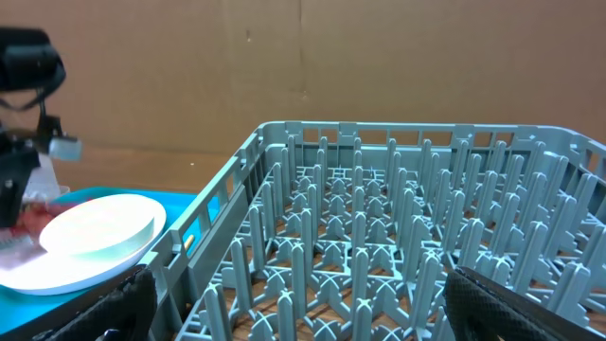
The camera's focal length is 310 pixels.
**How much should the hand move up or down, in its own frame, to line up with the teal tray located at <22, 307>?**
It's 18.6 cm down in the gripper's frame.

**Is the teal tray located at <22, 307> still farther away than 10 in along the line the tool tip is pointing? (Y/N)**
N

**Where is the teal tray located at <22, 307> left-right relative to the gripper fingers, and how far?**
28.4 cm left, more or less.

